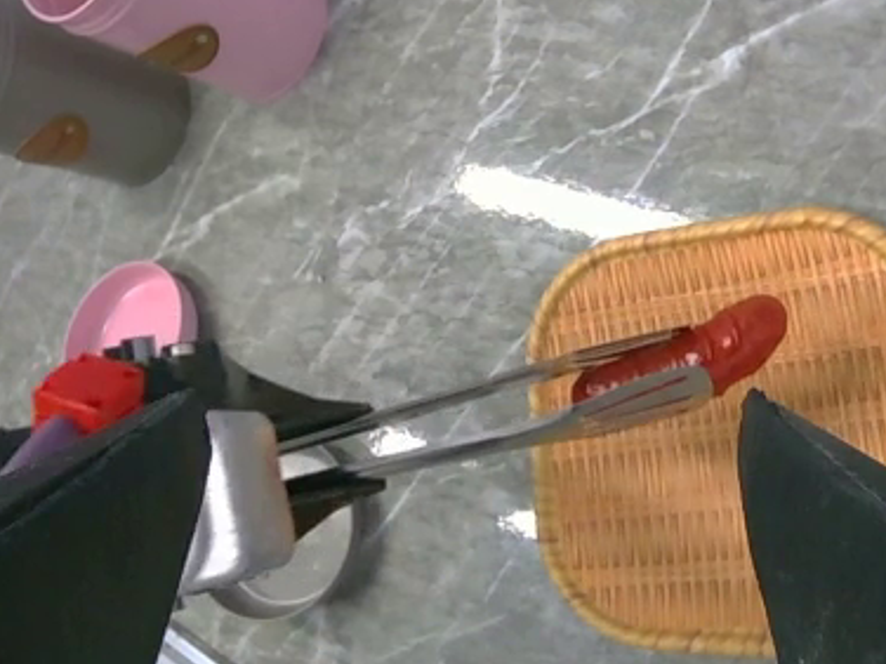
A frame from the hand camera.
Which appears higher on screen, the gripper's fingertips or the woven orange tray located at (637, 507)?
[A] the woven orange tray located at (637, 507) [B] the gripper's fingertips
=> B
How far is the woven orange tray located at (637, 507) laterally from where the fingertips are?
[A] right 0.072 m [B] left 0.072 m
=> A
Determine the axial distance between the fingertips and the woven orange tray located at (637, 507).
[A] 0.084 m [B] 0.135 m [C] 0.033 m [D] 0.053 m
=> B
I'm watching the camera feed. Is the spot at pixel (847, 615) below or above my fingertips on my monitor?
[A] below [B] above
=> A
